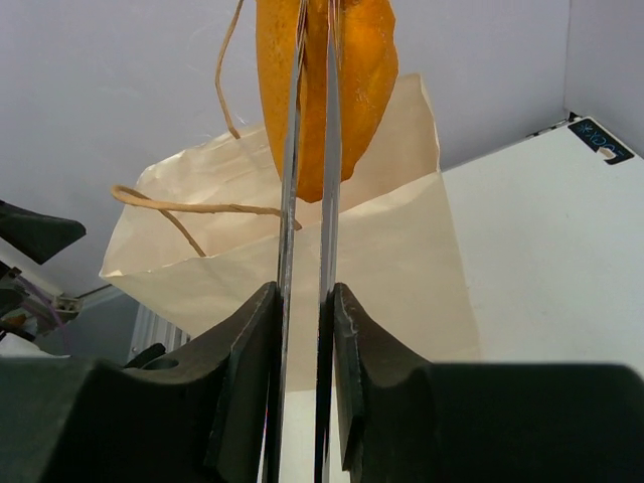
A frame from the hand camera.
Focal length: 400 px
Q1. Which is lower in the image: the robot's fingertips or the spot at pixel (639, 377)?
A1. the spot at pixel (639, 377)

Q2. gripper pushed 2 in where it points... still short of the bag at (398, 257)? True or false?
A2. true

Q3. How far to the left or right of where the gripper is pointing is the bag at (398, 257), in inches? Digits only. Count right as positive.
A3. +2.2

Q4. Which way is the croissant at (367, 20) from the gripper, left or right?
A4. right

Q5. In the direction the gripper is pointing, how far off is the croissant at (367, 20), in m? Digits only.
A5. 0.091

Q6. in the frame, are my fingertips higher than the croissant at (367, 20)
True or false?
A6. false

